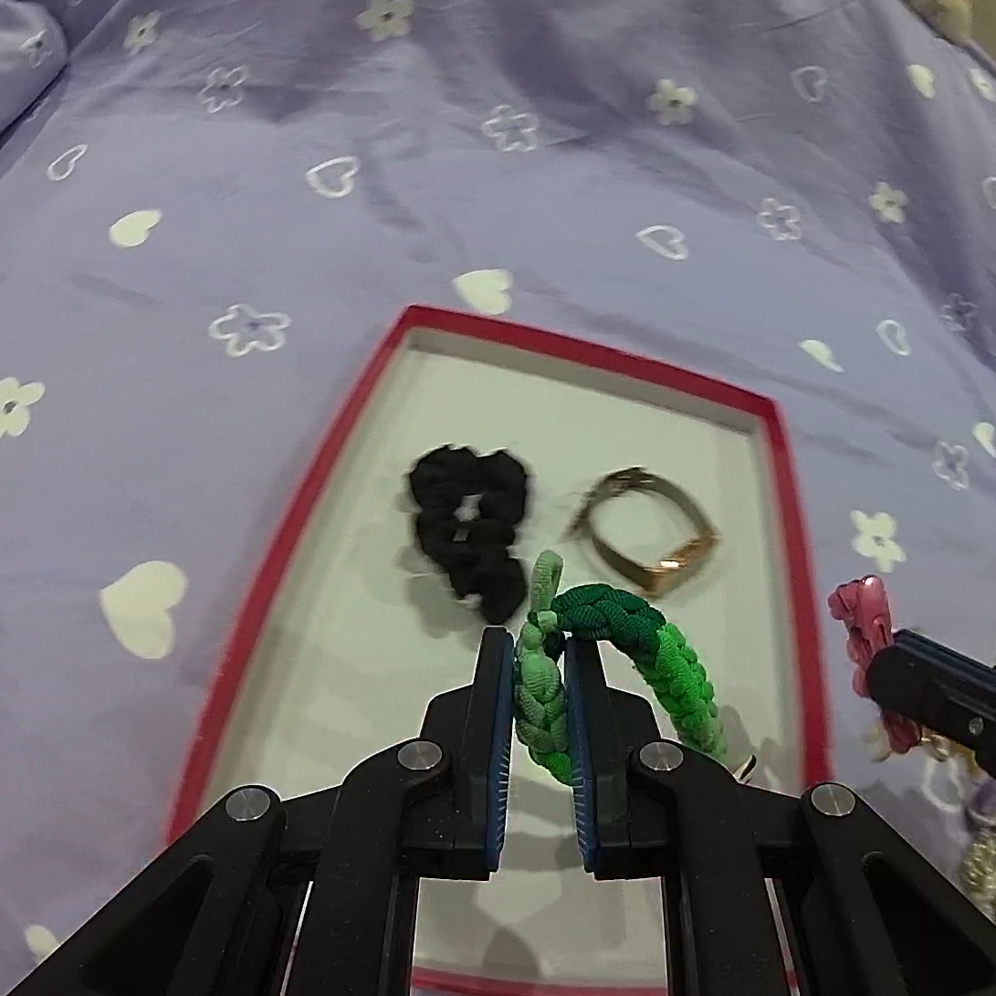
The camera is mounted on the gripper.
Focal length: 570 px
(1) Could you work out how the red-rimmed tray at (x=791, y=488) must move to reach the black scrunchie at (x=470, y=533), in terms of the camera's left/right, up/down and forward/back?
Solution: Left by 0.151m; down by 0.019m; back by 0.050m.
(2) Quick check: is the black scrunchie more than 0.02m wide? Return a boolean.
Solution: True
